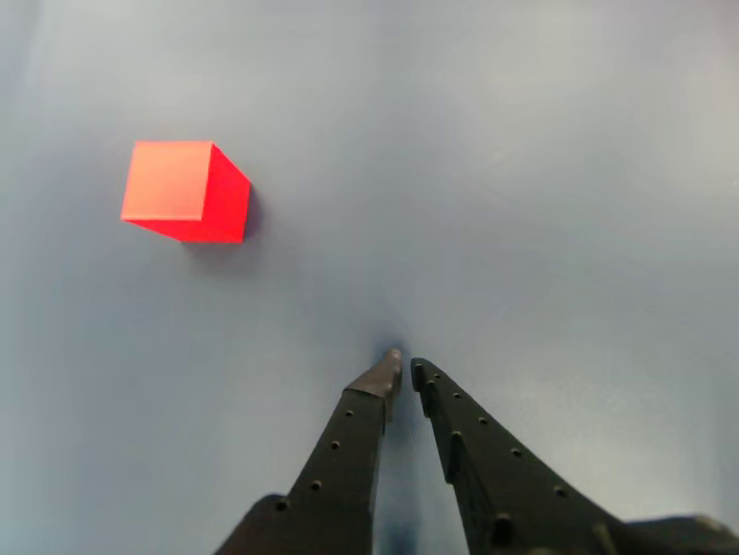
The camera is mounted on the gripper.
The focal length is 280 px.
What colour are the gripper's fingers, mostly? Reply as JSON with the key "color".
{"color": "black"}
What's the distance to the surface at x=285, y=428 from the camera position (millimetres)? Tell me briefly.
132 mm.
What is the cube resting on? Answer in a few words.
A smooth grey surface
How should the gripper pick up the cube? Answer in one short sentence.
Open the fingers, place them on two opposite sides of the cube, and close gently before lifting.
